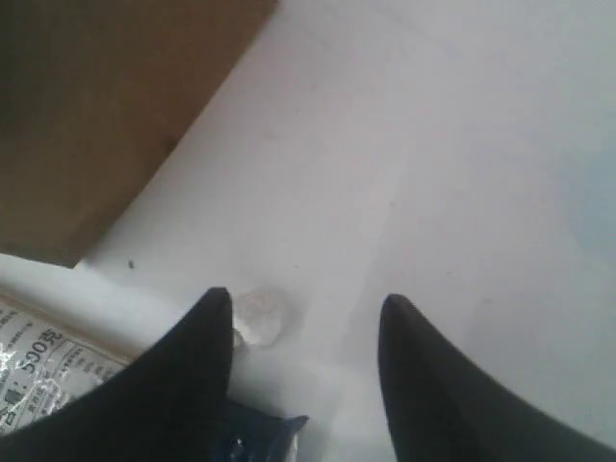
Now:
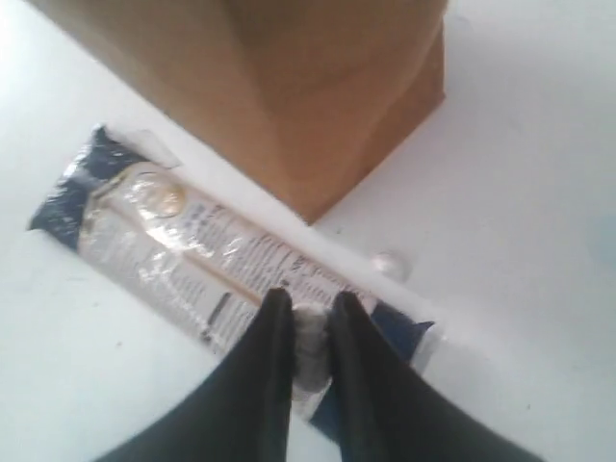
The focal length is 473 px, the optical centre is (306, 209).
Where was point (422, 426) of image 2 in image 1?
on the gripper
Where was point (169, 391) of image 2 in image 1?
out of view
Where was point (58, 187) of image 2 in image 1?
out of view
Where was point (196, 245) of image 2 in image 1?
out of view
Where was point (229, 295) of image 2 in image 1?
out of view
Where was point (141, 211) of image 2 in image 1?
out of view
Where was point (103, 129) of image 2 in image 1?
out of view
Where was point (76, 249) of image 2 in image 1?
out of view
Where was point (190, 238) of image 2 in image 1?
out of view
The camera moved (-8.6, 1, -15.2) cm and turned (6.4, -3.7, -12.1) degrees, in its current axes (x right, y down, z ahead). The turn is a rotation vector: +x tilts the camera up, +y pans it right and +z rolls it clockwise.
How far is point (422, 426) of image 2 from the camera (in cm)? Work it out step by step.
In image 1: it moves with the camera, so can't triangulate
Depth by eye: about 6.9 cm
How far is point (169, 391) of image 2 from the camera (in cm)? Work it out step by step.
In image 1: out of view, so can't triangulate
Depth by eye: about 32.8 cm
